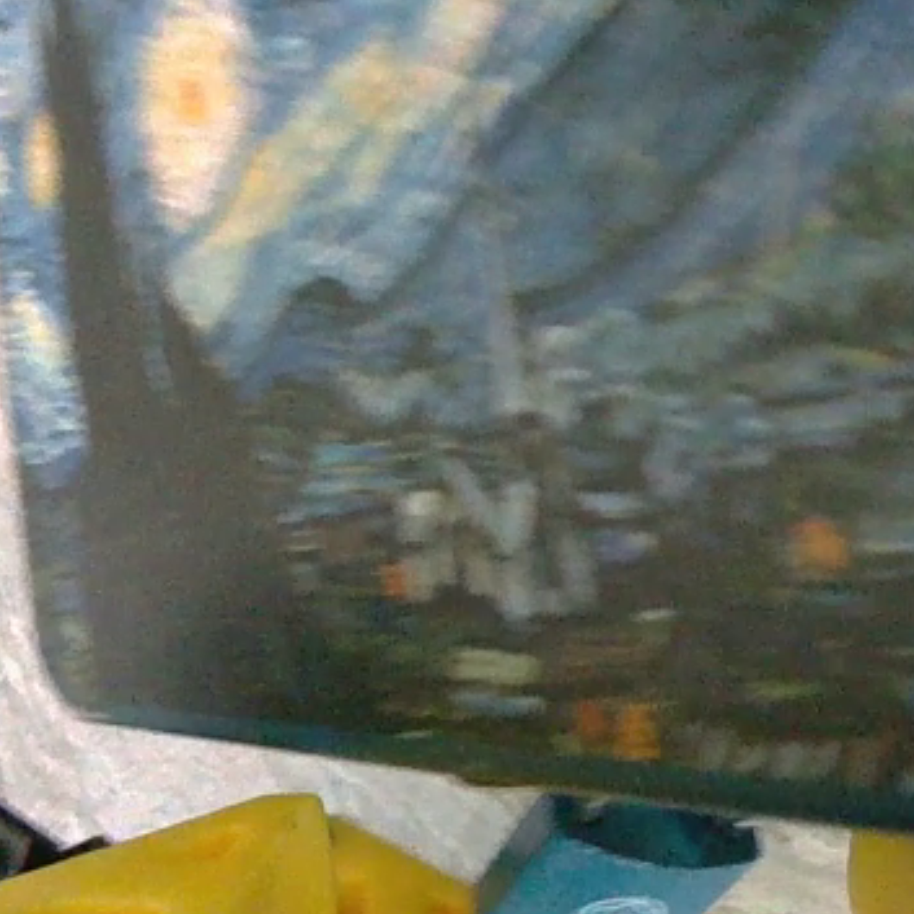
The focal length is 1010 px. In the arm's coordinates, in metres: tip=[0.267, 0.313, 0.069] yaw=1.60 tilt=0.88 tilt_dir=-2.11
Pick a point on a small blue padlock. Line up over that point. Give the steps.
Small blue padlock: at (591, 884)
Where the gripper would land: (639, 821)
Offset right in the picture ≈ -0.006 m
Offset up in the picture ≈ -0.008 m
Picture right, in the arm's axes = (cos(yaw), sin(yaw)) = (cos(1.60), sin(1.60)) = (-0.029, 1.000)
Picture up, in the arm's axes = (-sin(yaw), cos(yaw)) = (-1.000, -0.029)
Move = offset right * picture right + offset up * picture up = -0.006 * (-0.029, 1.000) + (-0.008) * (-1.000, -0.029) = (0.008, -0.006) m
Target = tip + move = (0.267, 0.313) + (0.008, -0.006) = (0.275, 0.307) m
Length of the move = sqrt(0.008^2 + (-0.006)^2) = 0.010 m
Lined up before the move (within 0.02 m)? 0.010 < 0.02, so yes
